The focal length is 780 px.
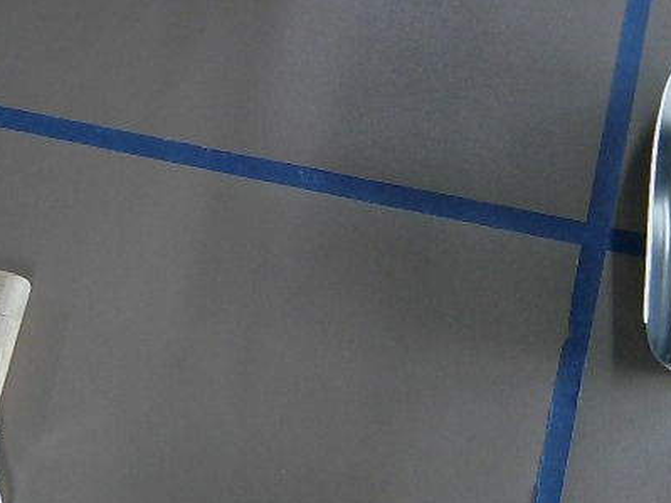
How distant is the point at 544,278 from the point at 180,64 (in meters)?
0.19

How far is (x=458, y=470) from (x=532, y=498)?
3.1cm

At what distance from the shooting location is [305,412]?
32.7cm

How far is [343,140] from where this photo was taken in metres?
0.35

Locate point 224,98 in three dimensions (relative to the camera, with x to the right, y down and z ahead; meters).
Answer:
(-0.051, -0.070, 0.353)

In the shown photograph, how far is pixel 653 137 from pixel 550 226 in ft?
0.19

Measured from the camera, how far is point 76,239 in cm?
34.1

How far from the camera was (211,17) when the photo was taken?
360 mm

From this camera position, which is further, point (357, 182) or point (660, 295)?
point (357, 182)

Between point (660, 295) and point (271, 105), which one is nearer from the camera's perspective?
point (660, 295)

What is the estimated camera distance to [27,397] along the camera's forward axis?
0.33 meters

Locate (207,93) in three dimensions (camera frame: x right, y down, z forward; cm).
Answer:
(-5.8, -7.2, 35.3)

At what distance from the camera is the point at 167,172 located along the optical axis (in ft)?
1.14

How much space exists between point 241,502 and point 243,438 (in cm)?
2.6

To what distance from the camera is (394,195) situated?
1.128ft

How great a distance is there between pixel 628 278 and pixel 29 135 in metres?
0.27

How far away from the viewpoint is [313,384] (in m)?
0.33

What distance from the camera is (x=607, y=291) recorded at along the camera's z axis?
13.21 inches

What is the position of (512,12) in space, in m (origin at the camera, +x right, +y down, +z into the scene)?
(0.078, -0.106, 0.359)

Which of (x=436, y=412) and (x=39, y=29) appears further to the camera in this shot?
(x=39, y=29)
